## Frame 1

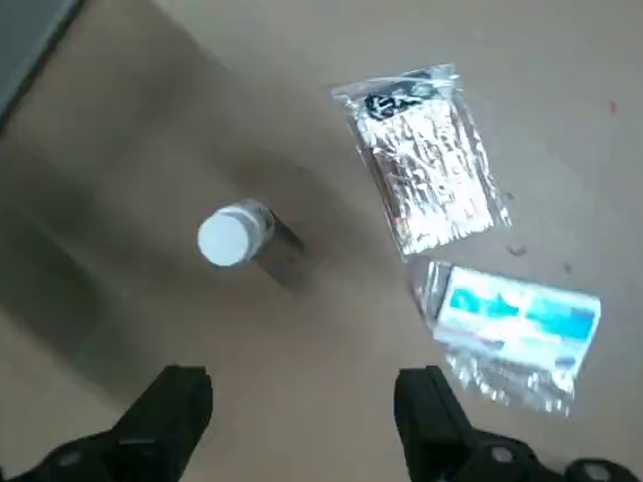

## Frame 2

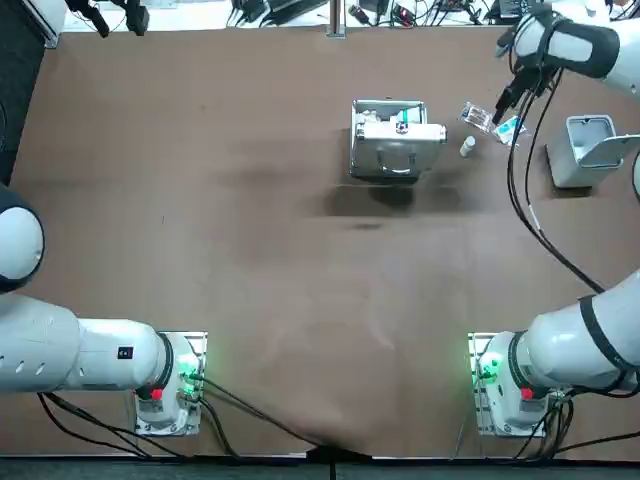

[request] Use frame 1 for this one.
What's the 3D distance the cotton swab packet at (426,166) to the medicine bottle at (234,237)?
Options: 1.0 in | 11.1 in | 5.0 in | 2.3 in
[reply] 5.0 in
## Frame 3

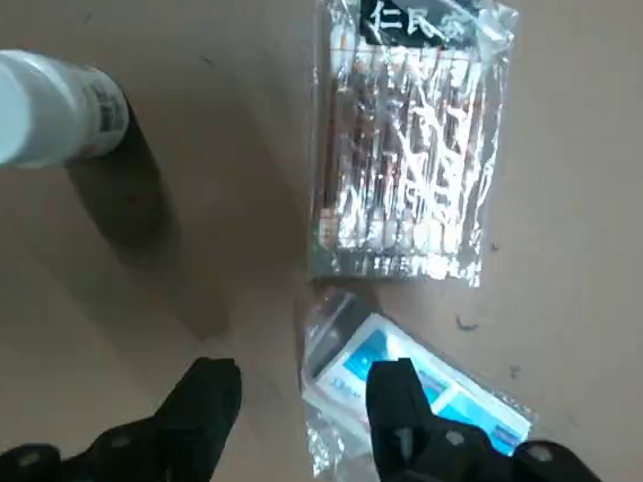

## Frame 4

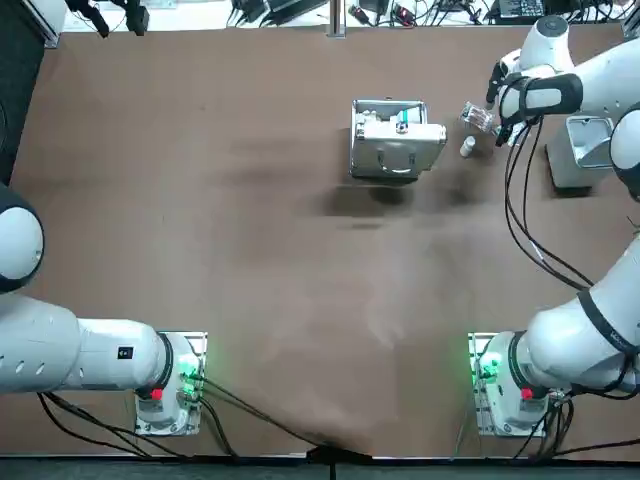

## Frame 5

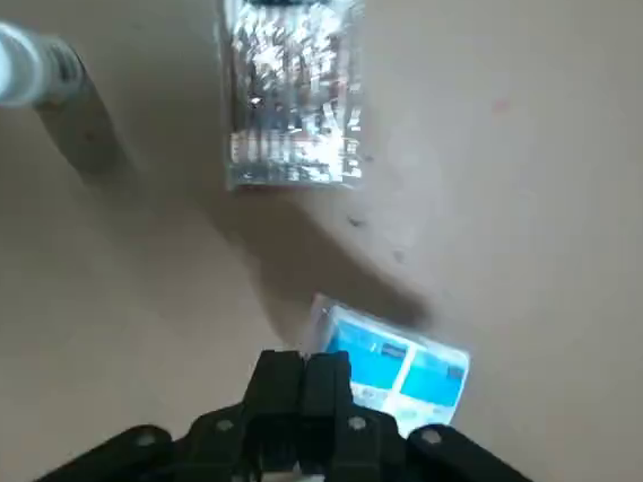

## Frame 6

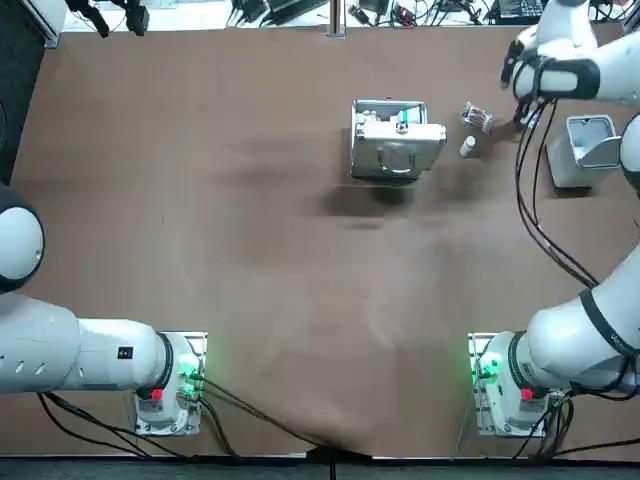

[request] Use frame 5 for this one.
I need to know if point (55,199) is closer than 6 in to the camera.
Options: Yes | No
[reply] No
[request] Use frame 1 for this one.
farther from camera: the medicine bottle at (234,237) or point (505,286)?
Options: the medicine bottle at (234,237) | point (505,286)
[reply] point (505,286)
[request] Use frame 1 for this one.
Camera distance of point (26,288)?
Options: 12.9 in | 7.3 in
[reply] 12.9 in
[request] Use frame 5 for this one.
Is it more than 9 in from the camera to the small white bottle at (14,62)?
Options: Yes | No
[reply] No
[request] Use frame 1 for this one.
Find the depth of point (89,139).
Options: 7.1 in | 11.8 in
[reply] 11.8 in
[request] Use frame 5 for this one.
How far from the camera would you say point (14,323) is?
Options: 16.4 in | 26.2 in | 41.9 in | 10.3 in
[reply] 10.3 in
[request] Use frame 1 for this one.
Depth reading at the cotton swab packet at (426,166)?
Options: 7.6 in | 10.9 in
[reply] 10.9 in
